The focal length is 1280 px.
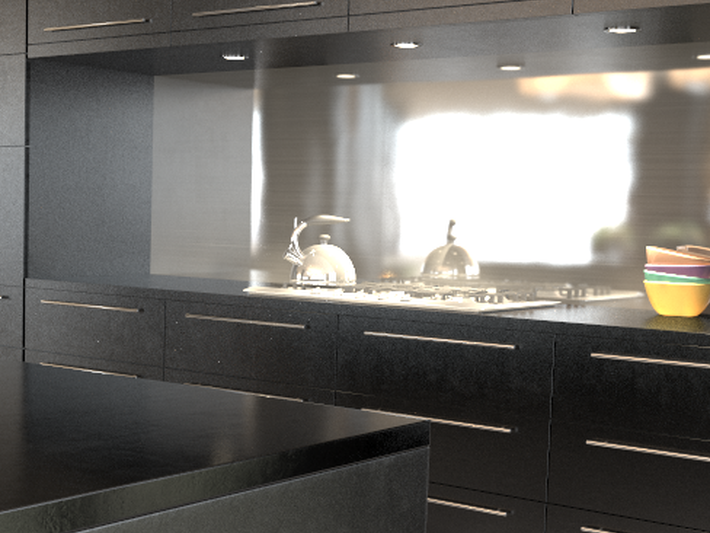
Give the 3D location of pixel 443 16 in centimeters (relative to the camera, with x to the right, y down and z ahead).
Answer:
(24, -71, 374)

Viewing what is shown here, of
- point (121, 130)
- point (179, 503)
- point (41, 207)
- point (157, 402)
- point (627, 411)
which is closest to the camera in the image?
point (179, 503)

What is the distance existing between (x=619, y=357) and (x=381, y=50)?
57.0 inches

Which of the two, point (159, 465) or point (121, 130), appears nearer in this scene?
point (159, 465)

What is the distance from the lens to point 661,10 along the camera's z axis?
3.46m

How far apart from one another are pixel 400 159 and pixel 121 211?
124cm

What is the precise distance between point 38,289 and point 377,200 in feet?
4.25

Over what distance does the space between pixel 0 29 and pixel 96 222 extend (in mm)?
821

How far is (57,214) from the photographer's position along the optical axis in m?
4.88

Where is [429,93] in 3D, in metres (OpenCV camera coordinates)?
(0.25, -0.60, 4.57)

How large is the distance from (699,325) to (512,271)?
92cm

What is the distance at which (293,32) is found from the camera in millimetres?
4036

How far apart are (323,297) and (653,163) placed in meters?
1.10

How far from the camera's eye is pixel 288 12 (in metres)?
4.04

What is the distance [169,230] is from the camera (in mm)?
5259

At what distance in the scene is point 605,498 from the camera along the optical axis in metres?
3.48

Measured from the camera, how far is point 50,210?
4.84m

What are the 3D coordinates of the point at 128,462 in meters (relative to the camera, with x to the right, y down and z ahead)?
(-0.22, 0.19, 1.21)

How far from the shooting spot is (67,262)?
16.2 feet

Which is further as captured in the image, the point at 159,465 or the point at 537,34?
the point at 537,34

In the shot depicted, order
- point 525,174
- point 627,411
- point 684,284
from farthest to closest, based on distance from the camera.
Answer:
1. point 525,174
2. point 684,284
3. point 627,411

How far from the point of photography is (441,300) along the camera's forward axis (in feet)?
12.8
